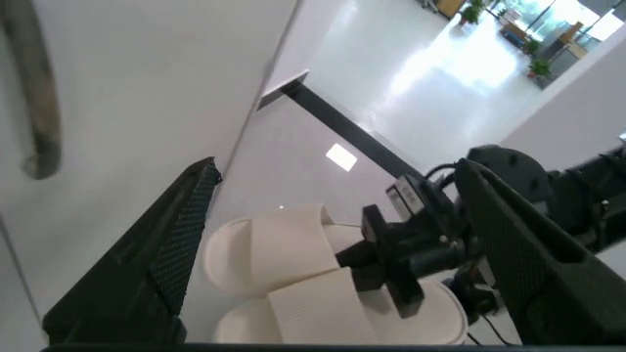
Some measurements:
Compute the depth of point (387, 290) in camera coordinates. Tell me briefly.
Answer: The camera is 32.4 cm from point (387, 290).
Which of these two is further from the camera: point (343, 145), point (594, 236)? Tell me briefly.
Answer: That would be point (343, 145).
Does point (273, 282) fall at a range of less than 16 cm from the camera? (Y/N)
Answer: N
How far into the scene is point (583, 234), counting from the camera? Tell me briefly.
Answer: Depth: 28.9 cm.
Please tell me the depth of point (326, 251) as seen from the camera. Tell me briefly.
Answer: Approximately 30.2 cm.
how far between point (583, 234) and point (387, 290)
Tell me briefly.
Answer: It comes to 18.6 cm.
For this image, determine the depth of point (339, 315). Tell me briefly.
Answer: 26.4 cm or so.
